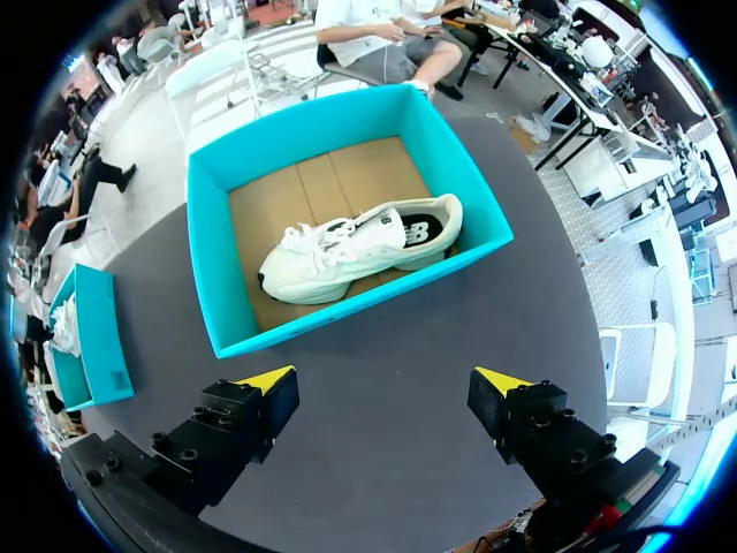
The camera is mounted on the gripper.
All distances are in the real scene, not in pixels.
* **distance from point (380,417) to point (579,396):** 48 cm.
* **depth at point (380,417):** 34 cm.
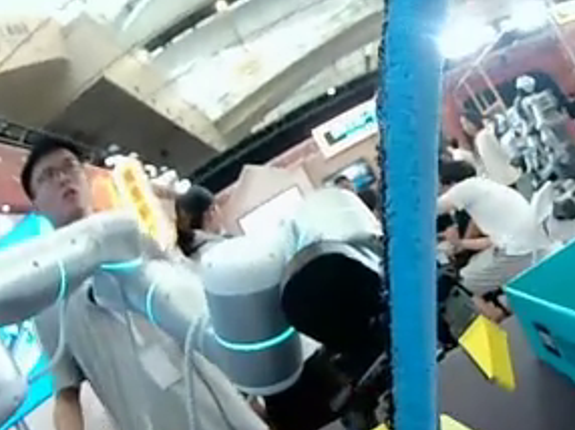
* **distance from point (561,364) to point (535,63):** 649 cm.
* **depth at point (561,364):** 46 cm.
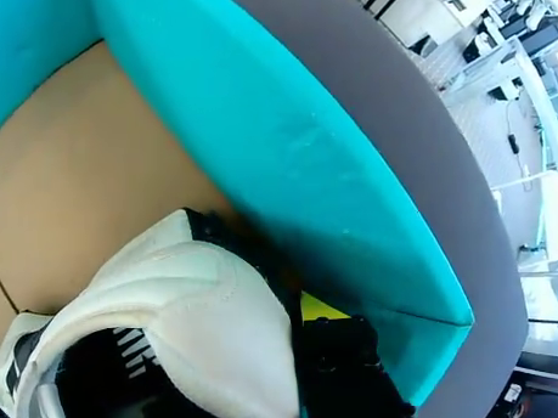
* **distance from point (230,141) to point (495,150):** 268 cm.
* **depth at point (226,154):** 12 cm.
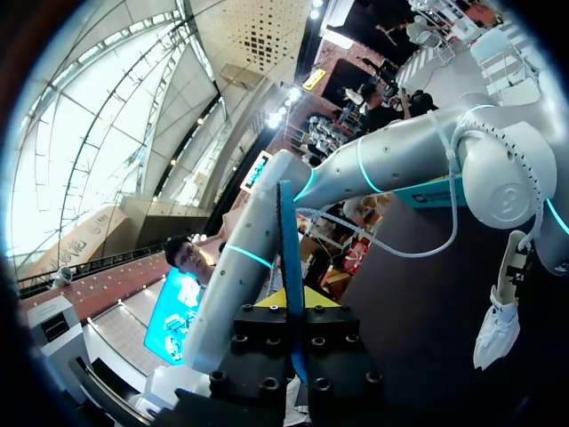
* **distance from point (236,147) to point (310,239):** 554 cm.
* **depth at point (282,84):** 557 cm.
